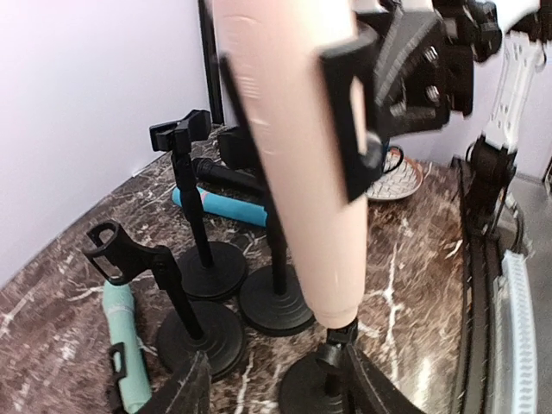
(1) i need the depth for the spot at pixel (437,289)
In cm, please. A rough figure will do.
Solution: 36cm
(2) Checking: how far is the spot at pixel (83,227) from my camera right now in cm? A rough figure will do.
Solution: 52cm
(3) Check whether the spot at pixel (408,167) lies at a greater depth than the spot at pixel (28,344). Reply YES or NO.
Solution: YES
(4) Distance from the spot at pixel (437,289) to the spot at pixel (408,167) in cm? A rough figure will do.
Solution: 30cm
